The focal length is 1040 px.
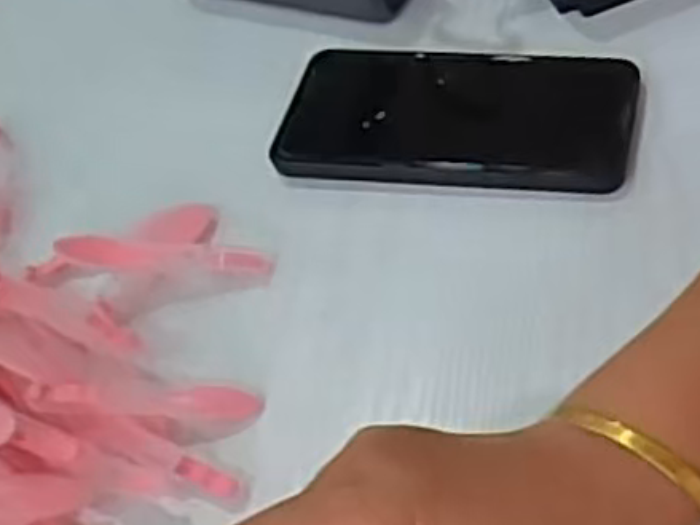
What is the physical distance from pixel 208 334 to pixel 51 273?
0.238 feet

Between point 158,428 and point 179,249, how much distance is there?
8.0 cm

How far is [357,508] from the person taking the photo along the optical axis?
261 millimetres

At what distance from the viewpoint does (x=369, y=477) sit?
0.265 metres

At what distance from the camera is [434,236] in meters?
0.447

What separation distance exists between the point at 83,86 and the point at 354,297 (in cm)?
21.7

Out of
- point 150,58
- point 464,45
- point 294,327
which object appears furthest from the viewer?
point 150,58

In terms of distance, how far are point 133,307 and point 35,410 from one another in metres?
0.061

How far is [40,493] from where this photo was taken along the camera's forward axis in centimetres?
39.3

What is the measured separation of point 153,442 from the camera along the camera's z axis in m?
0.406

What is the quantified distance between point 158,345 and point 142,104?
15.7cm

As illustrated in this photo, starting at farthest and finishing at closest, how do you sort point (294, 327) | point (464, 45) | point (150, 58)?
point (150, 58), point (464, 45), point (294, 327)

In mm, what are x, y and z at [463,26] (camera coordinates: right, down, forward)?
(57, -119, 524)

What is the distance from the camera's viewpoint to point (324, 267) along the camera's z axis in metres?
0.453

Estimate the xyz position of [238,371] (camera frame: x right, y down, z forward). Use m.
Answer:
(-0.040, 0.042, 0.431)

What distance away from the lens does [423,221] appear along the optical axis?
45.3 cm

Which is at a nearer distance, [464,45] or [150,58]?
[464,45]

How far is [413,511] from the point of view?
0.261 metres

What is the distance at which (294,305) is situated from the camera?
0.446m

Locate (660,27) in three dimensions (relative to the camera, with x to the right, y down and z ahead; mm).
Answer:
(149, -115, 485)

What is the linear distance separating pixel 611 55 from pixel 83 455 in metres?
0.276

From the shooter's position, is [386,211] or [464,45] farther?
[464,45]
